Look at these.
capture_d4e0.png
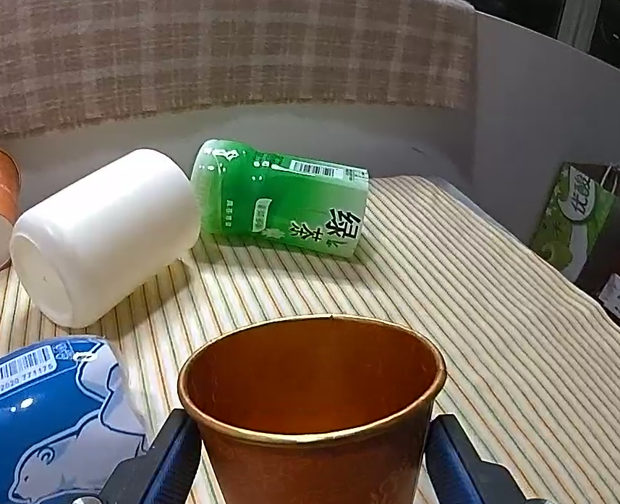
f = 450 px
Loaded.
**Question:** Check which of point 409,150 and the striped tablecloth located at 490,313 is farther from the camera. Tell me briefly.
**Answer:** It would be point 409,150.

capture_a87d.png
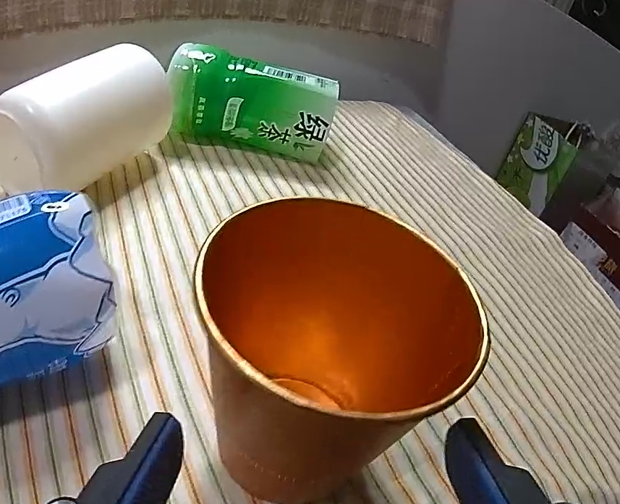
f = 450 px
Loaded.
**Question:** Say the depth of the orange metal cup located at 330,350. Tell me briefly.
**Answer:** About 0.153 metres from the camera.

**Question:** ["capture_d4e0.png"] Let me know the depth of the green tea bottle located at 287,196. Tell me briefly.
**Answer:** 0.286 metres or so.

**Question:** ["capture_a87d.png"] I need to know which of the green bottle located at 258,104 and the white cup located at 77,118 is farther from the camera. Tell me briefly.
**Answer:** The green bottle.

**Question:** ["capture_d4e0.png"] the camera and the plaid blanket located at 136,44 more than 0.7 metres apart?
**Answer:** No

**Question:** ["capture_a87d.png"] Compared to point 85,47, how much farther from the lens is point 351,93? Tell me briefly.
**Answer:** Just about 0.177 metres.

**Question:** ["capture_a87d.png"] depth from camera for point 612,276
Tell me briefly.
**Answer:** Around 0.554 metres.

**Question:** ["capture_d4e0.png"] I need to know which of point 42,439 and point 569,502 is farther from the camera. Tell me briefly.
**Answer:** Point 569,502 is the farther one.

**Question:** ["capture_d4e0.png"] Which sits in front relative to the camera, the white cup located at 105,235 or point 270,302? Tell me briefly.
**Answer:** The white cup located at 105,235 is closer to the camera.

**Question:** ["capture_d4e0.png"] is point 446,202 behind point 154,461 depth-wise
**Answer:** Yes

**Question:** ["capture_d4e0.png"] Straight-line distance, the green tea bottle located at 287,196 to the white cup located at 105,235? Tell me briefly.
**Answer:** 0.121 metres or so.

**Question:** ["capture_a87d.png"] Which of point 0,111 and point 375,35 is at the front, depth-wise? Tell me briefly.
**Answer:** Point 0,111, by the look of it.

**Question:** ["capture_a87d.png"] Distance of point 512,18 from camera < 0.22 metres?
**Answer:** No

